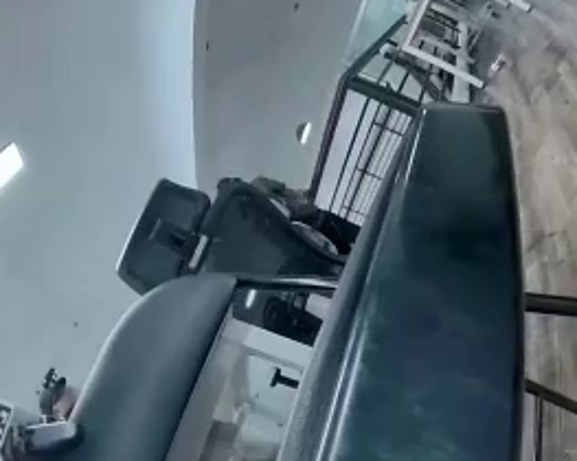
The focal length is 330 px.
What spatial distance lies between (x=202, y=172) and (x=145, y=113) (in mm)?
875

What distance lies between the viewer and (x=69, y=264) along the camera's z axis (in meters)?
4.191

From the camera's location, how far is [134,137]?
3513mm

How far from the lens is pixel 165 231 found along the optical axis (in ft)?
2.958

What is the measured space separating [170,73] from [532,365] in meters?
3.204

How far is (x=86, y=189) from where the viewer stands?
4.210 meters

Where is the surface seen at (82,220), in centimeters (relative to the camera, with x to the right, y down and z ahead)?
(-265.3, -25.2, 423.8)

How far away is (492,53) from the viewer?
8.123ft

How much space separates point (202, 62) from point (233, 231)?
2465mm

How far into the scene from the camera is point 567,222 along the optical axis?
2.342 ft

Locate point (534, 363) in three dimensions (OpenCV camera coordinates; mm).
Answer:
(574, 280, 592)

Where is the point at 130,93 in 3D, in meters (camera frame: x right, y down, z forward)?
(-1.463, -1.313, 3.143)

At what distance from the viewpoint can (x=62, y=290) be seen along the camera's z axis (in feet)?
13.637

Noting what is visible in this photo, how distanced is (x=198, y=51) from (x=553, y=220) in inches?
112.50

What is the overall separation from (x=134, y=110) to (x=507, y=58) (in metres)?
3.142

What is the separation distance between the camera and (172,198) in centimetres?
94.5

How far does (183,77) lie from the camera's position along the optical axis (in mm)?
2854

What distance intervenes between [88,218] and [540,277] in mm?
4903
